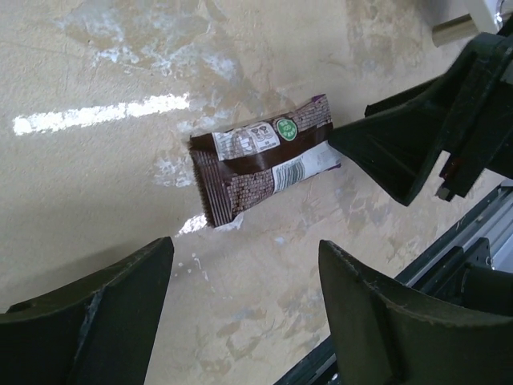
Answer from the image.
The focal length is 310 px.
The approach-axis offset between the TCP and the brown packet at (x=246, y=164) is 7 cm.
